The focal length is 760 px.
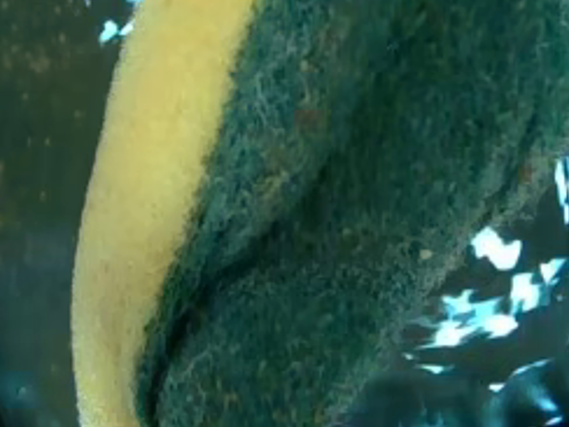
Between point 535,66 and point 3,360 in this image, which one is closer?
point 535,66

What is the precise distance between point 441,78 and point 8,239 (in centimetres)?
15.8

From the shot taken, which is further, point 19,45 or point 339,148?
point 19,45

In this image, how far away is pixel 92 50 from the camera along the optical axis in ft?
0.617

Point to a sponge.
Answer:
(336, 145)

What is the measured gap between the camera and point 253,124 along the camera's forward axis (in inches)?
3.17

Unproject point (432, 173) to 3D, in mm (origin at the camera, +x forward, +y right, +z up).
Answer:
(83, 16, 4)

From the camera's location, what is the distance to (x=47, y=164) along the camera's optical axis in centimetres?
19.9

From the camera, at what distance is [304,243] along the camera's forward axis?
3.32 inches

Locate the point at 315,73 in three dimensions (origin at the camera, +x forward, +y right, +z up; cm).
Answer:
(8.0, 0.3, 1.5)

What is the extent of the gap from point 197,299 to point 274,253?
1.0 cm

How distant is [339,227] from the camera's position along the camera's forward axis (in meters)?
0.084

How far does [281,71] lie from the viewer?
80mm

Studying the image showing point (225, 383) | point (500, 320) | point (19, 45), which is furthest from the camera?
point (500, 320)

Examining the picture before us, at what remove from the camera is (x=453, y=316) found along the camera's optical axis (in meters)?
0.214

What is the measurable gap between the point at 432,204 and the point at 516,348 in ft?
0.486

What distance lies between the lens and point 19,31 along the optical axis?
0.186 metres
